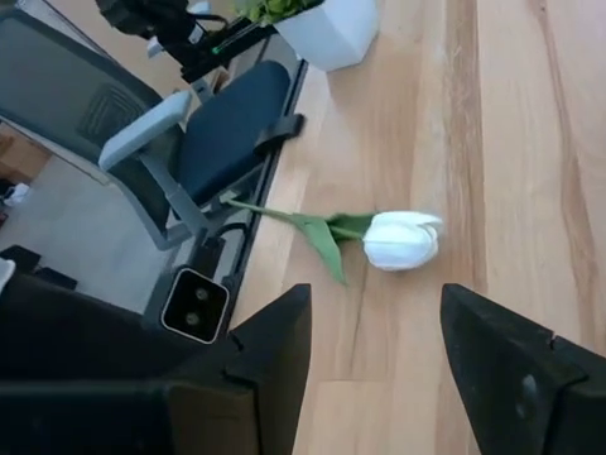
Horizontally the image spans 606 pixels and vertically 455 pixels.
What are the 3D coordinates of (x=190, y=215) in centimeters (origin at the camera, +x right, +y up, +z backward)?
(-29.7, 3.2, -111.0)

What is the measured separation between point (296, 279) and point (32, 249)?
424.1 centimetres

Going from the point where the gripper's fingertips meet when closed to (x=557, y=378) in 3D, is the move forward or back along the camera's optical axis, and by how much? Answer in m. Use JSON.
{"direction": "back", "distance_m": 0.052}

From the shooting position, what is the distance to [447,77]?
0.293m

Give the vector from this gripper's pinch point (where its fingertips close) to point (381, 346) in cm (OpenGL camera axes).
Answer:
(2.3, -4.3, -10.4)

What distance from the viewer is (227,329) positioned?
0.975 feet

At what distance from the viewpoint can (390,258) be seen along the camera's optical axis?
20.8 centimetres

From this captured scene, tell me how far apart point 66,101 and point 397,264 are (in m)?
1.209

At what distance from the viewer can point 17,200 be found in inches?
205.28

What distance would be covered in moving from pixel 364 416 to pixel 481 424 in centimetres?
12.9

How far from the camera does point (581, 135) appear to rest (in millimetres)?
202

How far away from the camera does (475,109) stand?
0.258m

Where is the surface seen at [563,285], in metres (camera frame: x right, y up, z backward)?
(0.115, -0.025, -0.171)

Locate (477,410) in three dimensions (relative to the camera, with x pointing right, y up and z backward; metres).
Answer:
(0.036, -0.038, -0.081)

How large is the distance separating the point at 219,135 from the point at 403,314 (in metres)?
1.126

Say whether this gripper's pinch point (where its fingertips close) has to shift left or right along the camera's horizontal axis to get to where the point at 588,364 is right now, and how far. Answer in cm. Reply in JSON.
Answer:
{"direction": "right", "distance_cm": 2.5}

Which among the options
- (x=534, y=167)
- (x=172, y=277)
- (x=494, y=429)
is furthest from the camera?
(x=172, y=277)

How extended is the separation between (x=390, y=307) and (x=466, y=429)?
0.072 m

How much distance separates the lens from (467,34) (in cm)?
30.3

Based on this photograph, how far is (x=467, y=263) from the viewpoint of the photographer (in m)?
0.206

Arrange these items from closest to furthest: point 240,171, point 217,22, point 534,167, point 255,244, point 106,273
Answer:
point 534,167 → point 255,244 → point 217,22 → point 240,171 → point 106,273

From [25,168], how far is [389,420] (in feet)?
19.871

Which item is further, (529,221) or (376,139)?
(376,139)

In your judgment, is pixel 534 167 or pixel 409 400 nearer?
pixel 409 400

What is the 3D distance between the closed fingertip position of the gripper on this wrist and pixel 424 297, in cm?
11.4

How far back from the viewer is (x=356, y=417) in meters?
0.200

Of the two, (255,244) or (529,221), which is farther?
(255,244)
